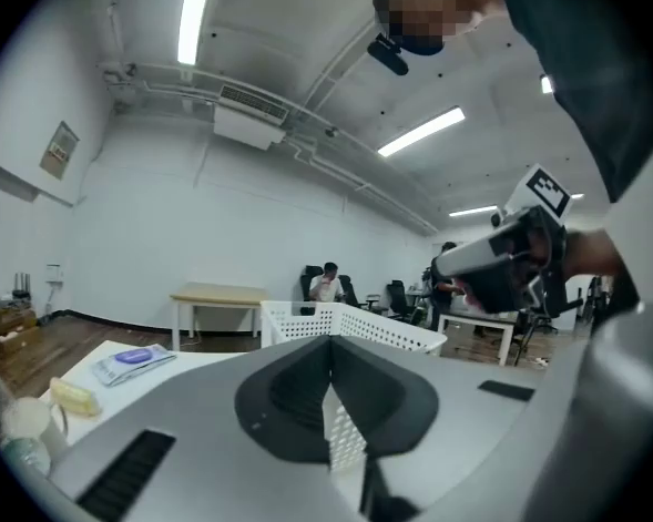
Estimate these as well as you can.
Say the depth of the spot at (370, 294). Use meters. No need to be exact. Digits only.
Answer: 3.76
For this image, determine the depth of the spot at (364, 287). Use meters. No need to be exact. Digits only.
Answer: 3.63
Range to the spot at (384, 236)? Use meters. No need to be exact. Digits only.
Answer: 4.07
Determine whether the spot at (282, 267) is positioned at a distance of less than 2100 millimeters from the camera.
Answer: no
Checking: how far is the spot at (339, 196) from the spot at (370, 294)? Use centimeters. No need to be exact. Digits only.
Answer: 227
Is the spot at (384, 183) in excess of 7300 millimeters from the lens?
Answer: no
